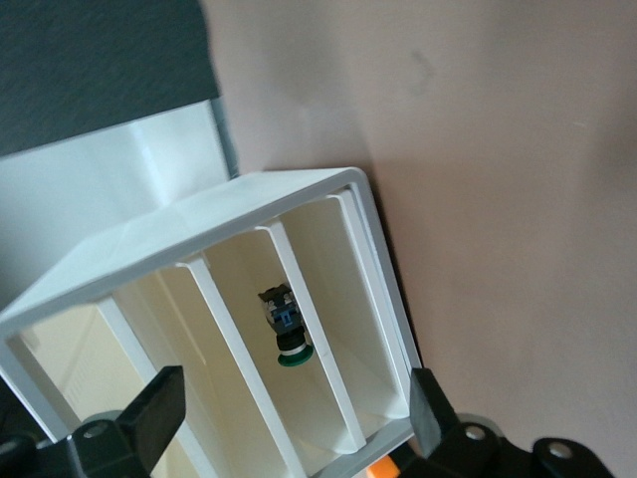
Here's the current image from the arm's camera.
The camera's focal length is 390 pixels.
[request] Range to the green-capped button at pixel (287, 335)?
[reply] 38.9 cm
[request] The spot at (231, 324) is how far from the camera?
[reply] 30.2 cm
[request] Let me know whether the spot at (402, 37) is farther from the camera than 50 cm.
[reply] Nope
[request] Compare the depth of the spot at (570, 95) and the spot at (602, 355). Which is farther?
[reply] The spot at (602, 355)
[request] Out of the spot at (188, 439) and the spot at (500, 135), which is closer in?
[reply] The spot at (500, 135)
[request] Find the depth of the spot at (332, 182).
[reply] 31.3 cm
[request] Say how far the green-capped button at pixel (287, 335) is from the spot at (602, 355).
[reply] 26.6 cm
